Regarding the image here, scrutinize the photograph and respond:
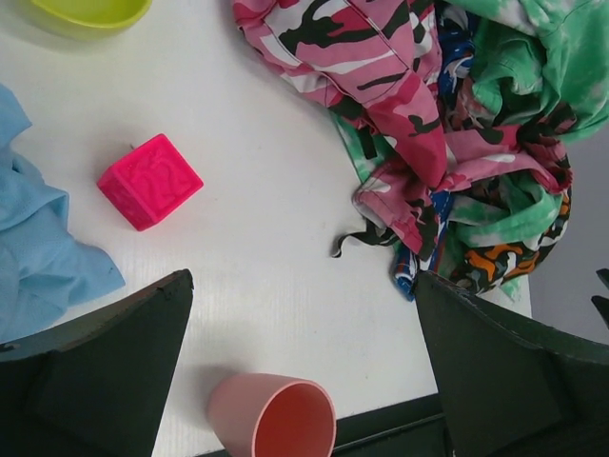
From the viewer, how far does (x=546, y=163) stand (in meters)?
0.538

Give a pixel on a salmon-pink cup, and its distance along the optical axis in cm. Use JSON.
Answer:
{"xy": [276, 419], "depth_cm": 33.2}

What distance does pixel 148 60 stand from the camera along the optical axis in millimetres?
337

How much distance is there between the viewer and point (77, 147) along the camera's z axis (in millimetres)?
293

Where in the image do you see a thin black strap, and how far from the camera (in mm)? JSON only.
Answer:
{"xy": [369, 238], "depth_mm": 488}

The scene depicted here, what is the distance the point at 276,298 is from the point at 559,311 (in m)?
0.698

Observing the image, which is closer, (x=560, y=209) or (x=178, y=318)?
(x=178, y=318)

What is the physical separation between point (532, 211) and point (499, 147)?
10.3 cm

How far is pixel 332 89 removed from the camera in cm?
42.3

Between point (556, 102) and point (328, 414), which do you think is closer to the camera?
point (328, 414)

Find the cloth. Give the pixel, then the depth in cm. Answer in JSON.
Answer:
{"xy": [38, 248], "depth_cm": 22.9}

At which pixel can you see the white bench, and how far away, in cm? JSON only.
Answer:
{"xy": [257, 238], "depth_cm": 39.0}

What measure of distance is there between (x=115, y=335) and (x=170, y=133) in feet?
0.949

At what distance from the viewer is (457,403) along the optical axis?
0.353ft

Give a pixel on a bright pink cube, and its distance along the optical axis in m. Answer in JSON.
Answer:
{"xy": [149, 181], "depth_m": 0.278}

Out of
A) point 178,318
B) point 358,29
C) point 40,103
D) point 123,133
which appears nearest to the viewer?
point 178,318

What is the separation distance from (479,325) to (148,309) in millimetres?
91

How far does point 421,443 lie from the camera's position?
0.519 m

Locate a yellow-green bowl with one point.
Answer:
(86, 11)

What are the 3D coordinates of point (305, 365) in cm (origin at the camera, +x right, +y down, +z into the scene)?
(-0.1, 14.4, 41.1)

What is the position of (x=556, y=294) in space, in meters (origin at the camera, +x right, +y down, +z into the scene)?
(0.537, 0.129, 0.795)

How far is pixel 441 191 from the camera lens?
21.50 inches

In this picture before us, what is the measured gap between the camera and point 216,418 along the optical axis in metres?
0.307
